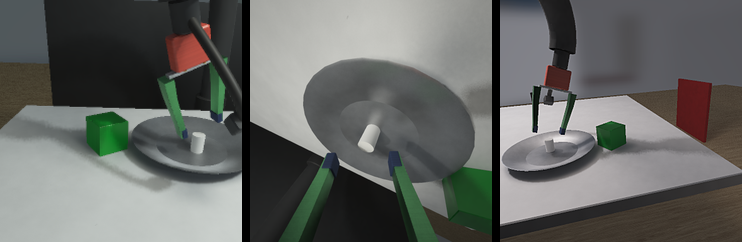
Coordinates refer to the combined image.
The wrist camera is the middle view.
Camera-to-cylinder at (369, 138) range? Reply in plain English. That's 13.5 cm.
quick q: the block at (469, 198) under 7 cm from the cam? no
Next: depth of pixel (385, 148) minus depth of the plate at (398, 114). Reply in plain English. Around 5.6 cm deeper.
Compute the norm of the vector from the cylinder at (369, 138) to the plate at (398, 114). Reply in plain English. I'd say 4.9 cm.
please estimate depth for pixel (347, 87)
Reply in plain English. Pixel (347, 87) sits about 11.7 cm away.
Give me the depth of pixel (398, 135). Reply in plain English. The camera is 15.3 cm from pixel (398, 135).
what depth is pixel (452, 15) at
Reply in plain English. Maybe 6.9 cm.
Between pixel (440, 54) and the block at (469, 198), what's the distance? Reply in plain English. Best guess: 17.1 cm.
